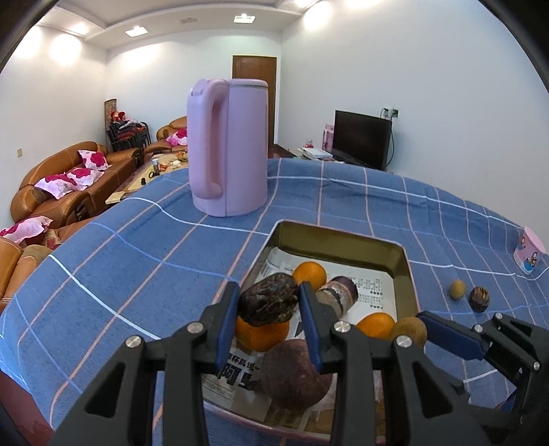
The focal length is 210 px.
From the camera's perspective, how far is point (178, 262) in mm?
235

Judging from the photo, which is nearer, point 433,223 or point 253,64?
point 433,223

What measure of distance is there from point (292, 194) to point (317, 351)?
1.147 feet

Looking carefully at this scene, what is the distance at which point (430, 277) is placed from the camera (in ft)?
0.72

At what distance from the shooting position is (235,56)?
2.92m

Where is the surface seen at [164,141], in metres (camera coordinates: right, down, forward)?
(-1.687, -1.506, 2.872)

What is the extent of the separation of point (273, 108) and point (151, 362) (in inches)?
179.88

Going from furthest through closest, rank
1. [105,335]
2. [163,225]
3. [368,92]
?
[368,92], [163,225], [105,335]

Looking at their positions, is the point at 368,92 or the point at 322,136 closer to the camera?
the point at 368,92

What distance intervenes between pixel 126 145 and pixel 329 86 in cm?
332.4

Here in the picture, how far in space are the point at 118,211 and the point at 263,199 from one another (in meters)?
0.25

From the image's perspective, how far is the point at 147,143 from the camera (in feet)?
10.42

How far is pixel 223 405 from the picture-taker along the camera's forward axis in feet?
0.35

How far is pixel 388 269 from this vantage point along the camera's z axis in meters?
0.22

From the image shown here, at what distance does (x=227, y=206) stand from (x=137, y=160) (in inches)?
126.48

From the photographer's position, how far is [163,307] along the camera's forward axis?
180mm

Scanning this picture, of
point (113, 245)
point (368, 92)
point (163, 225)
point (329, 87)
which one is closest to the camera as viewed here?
point (113, 245)

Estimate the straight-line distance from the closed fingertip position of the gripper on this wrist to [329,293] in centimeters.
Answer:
6.2

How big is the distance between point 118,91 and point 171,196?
4.41m

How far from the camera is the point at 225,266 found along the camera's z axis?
0.779ft

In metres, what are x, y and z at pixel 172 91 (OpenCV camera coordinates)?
(-1.800, -2.679, 2.961)

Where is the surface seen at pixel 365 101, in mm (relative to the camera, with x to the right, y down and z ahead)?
(929, -1271, 1542)

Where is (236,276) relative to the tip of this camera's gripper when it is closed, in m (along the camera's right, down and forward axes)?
(-0.035, 0.011, 0.095)

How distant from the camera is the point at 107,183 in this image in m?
1.70

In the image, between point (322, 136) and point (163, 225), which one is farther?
point (322, 136)

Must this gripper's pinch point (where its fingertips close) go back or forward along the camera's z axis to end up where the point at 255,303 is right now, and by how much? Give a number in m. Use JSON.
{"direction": "back", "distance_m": 0.027}

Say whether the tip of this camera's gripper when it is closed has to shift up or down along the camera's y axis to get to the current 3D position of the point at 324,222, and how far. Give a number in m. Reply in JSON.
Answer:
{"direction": "up", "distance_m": 0.053}
